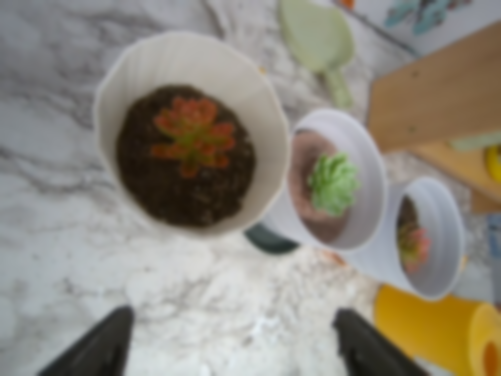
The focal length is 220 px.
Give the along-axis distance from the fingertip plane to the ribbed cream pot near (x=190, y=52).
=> 5.3 inches.
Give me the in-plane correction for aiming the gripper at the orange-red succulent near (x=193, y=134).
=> 1.3 inches left, 2.1 inches up.
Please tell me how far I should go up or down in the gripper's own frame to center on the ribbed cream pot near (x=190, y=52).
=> 4.1 inches up.
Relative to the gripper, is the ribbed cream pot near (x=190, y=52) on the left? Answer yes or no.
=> Yes.
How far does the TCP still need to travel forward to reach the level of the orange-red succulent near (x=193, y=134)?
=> 4.4 inches.
